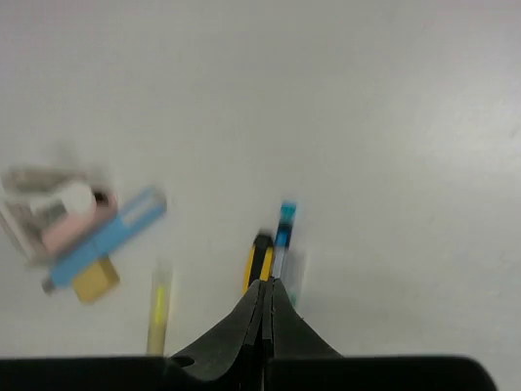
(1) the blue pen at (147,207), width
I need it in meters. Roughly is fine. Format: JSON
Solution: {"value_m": 0.02}
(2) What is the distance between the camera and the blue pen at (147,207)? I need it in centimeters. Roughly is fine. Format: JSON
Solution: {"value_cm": 27}
